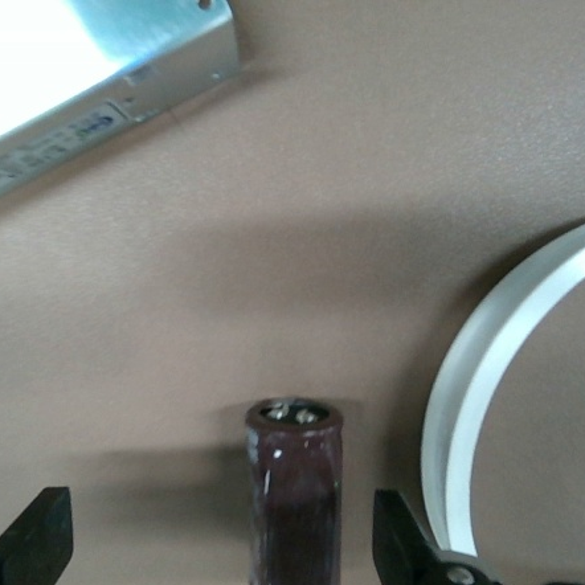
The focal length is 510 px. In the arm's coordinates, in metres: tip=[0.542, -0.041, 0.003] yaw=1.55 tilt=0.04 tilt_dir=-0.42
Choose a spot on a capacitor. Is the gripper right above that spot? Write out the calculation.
Capacitor: pixel (294, 510)
Going straight down, the gripper lands at: (224, 501)
Offset right in the picture ≈ 0.023 m
Offset up in the picture ≈ 0.009 m
Picture right, in the arm's axes = (cos(yaw), sin(yaw)) = (cos(1.55), sin(1.55)) = (0.021, 1.000)
Picture up, in the arm's axes = (-sin(yaw), cos(yaw)) = (-1.000, 0.021)
Move = offset right × picture right + offset up × picture up = 0.023 × (0.021, 1.000) + 0.009 × (-1.000, 0.021) = (-0.009, 0.023) m
Goal = tip + move = (0.542, -0.041) + (-0.009, 0.023) = (0.533, -0.018) m
Length of the move = √((-0.009)² + 0.023²) = 0.025 m
Lined up (within 0.02 m)? 0.025 ≥ 0.02, so no
